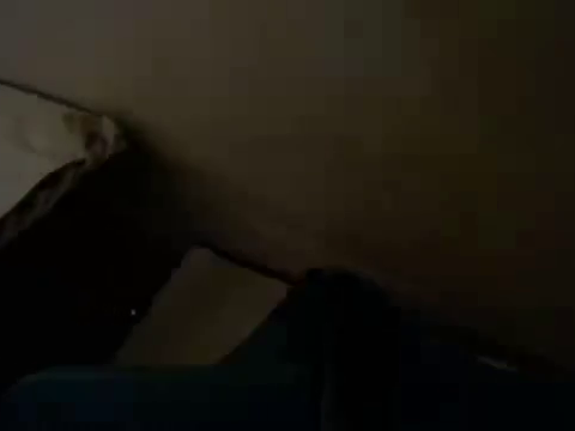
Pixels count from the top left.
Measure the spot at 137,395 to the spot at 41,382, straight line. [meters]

0.009 metres.

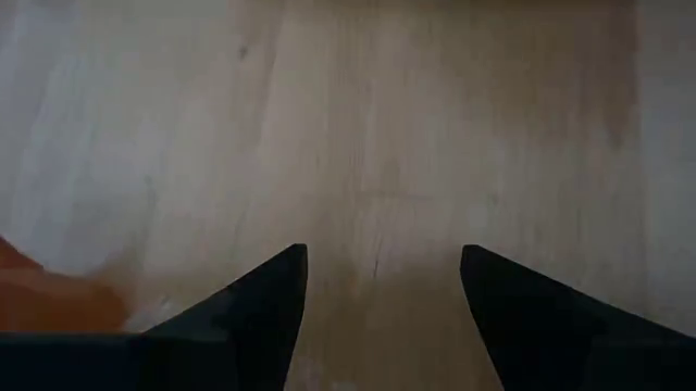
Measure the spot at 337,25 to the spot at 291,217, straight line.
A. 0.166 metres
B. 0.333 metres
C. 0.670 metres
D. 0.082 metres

D

